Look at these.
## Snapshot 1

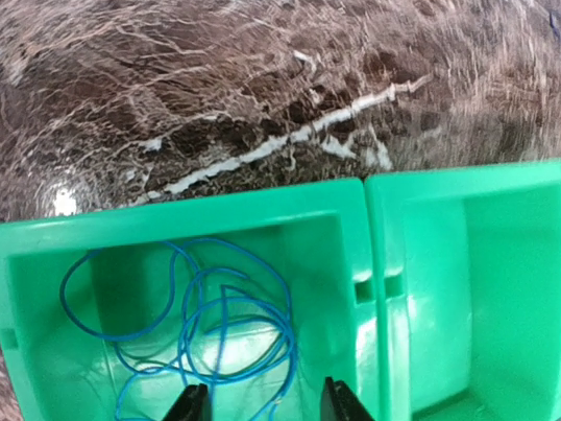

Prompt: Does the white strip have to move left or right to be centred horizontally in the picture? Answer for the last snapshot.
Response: left

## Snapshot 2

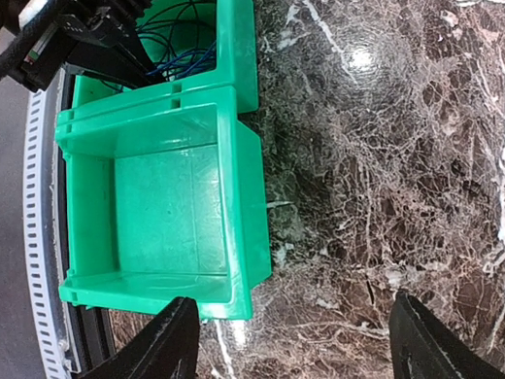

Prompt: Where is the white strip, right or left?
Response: left

